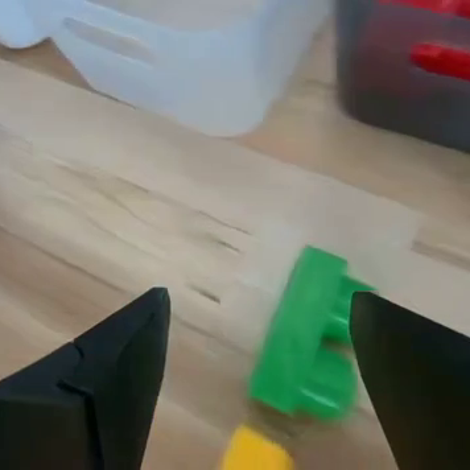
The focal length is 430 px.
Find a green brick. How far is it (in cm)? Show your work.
Location: (306, 330)
Edge pixels: (294, 414), (346, 267)
Size in the image = √((346 - 294)² + (414 - 267)²) = 156 px
Real size ≈ 6.0 cm
Depth = focal length · real size / size in the image = 430 · 6.0 / 156 = 16.5 cm
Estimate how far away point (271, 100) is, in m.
0.239
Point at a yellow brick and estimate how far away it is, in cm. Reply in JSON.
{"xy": [252, 449], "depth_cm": 15.2}
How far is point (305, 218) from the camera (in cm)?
21.4
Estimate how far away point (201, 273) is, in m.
0.212
